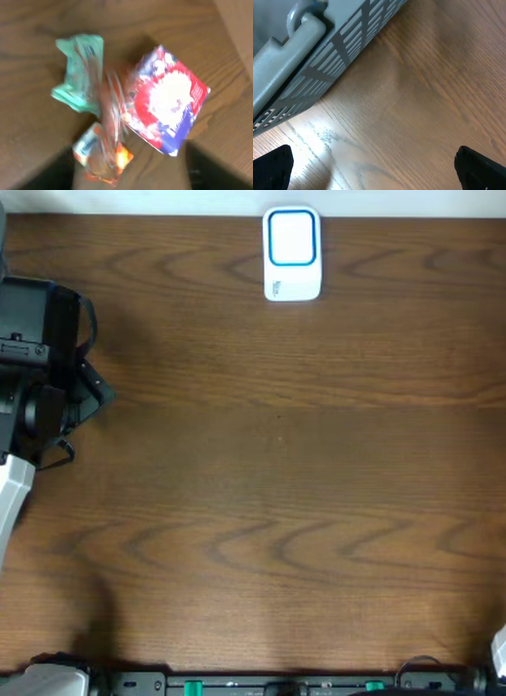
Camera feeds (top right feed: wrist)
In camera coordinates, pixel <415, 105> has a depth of 35.4 centimetres.
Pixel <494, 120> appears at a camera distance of 36.3 centimetres.
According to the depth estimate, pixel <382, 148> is 34.8 centimetres from the camera.
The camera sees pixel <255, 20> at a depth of 32.1 centimetres.
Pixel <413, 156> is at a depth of 35.1 centimetres.
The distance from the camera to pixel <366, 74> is 34.9 centimetres.
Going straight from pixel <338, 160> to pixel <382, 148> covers 9.2 centimetres.
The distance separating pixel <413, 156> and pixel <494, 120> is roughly 18.6 centimetres.
